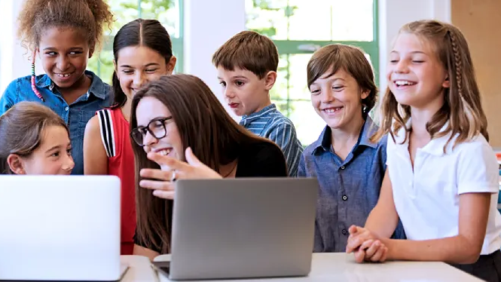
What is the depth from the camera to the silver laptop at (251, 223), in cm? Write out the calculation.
Opposite edges: (172, 230), (314, 226)
Actual size across the view ≈ 29.5 cm
Apparent size = √((314 − 172)² + (230 − 226)²) = 142 px
Focal length ≈ 690 px
Depth = focal length × actual size ÷ apparent size = 690 × 29.5 ÷ 142 = 143.3 cm
